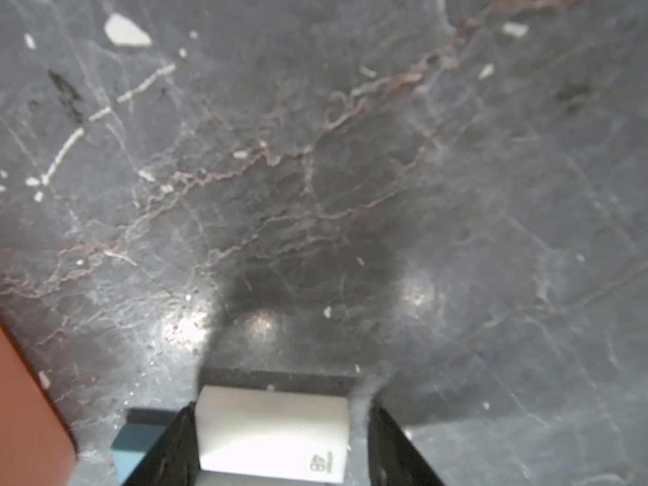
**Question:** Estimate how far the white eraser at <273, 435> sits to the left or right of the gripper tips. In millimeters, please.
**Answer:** left 5 mm

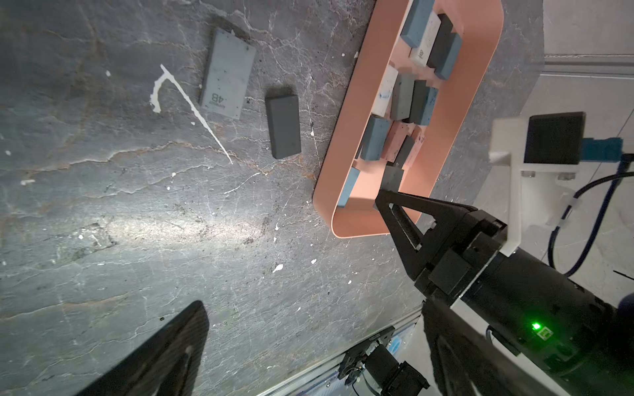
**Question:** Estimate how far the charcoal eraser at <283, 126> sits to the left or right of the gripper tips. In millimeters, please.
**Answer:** left 26 mm

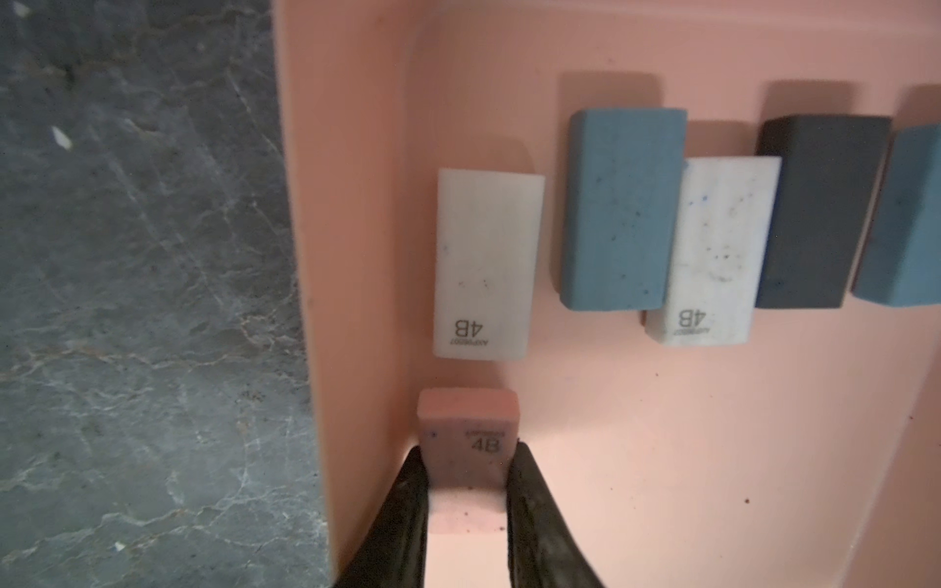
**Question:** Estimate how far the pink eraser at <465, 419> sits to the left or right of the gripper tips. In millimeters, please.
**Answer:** left 1 mm

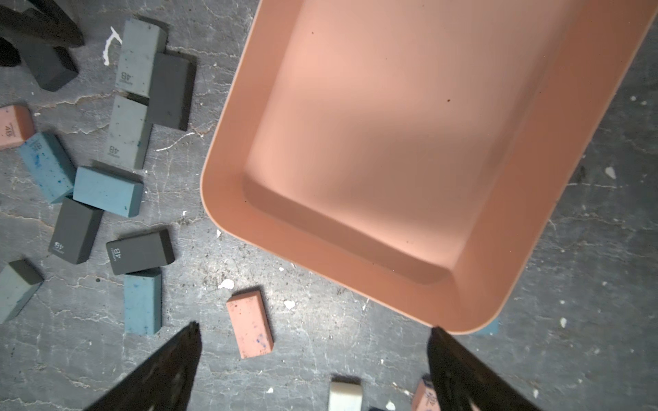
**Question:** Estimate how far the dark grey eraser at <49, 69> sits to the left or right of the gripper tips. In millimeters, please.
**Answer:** left 189 mm

